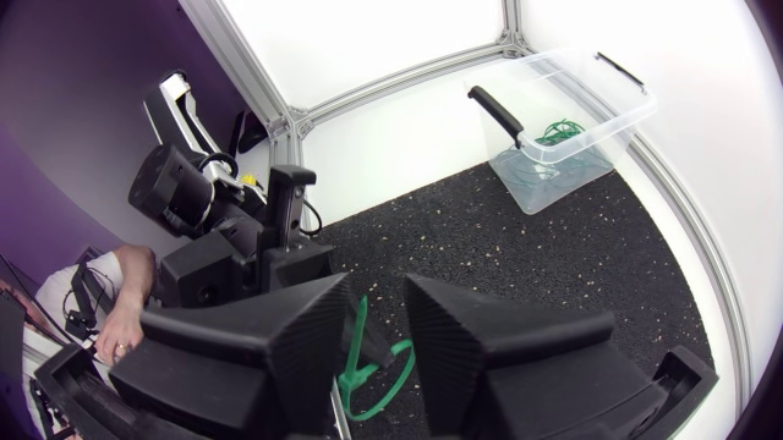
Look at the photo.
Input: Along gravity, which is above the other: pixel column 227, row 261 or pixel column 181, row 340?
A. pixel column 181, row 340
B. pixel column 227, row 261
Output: A. pixel column 181, row 340
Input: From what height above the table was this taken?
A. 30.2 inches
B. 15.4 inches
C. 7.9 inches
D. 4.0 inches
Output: B. 15.4 inches
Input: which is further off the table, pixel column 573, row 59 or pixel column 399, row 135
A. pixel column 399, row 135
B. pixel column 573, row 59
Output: B. pixel column 573, row 59
